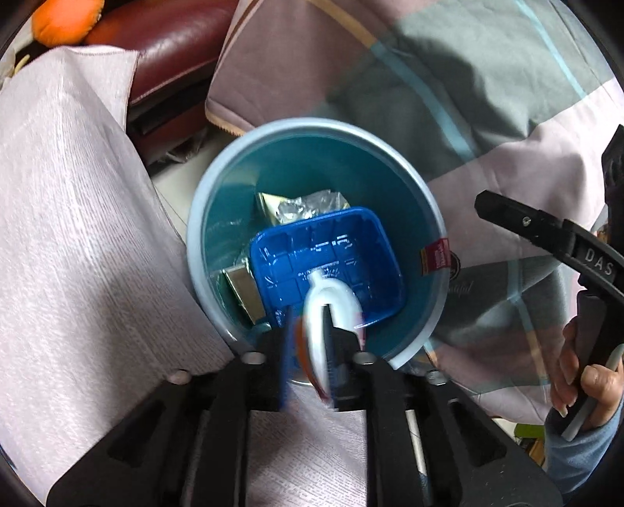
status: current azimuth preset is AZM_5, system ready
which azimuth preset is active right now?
the active azimuth preset is AZM_5.

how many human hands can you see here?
just one

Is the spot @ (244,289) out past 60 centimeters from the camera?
No

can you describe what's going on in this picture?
a black two-jaw gripper is over a round blue bin with a few discarded things inside, and a white object is between its jaws. there's pale grey fabric on the left and plaid fabric on the right, where someone's hand holds a black handle. a bit of dark red upholstery and something orange show at the top left.

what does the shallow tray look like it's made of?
it looks like it's made of shiny plastic.

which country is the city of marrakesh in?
morocco

